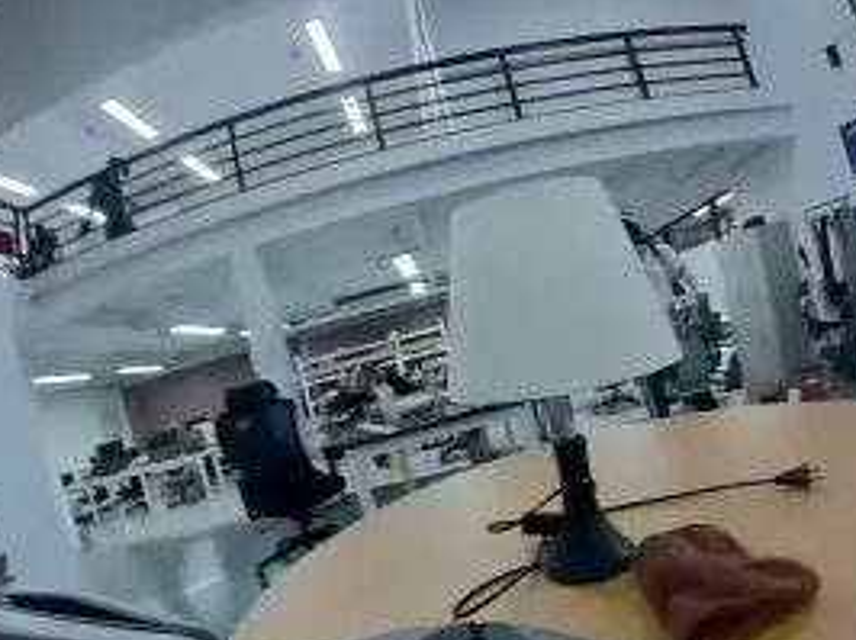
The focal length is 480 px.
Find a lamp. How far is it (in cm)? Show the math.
Location: (558, 307)
Edge pixels: (452, 379), (632, 379)
Size in pixels = 632 - 452 = 180 px
Real size ≈ 14.4 cm
Depth = focal length * real size / size in pixels = 480 * 14.4 / 180 = 38.4 cm
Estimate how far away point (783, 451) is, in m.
0.574
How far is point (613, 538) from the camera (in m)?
0.430
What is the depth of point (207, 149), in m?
3.620
